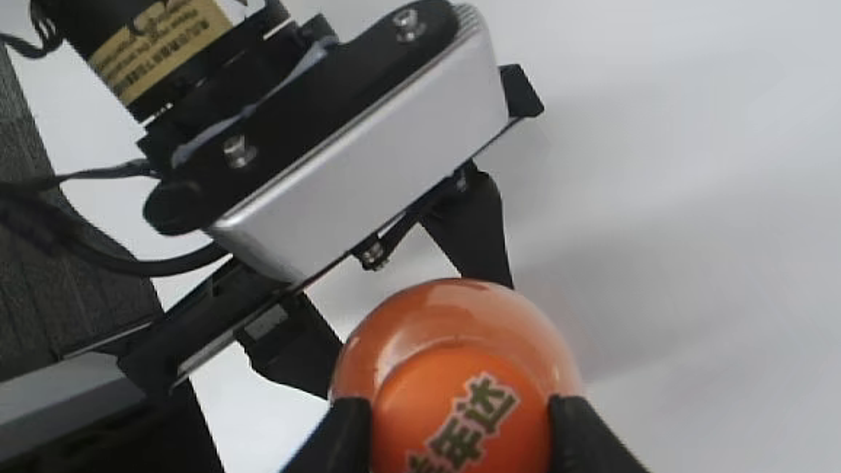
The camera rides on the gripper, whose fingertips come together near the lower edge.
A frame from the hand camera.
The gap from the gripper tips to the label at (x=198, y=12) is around 5.6 in.
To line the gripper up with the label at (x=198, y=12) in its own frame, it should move 2.6 in left and 2.6 in up.
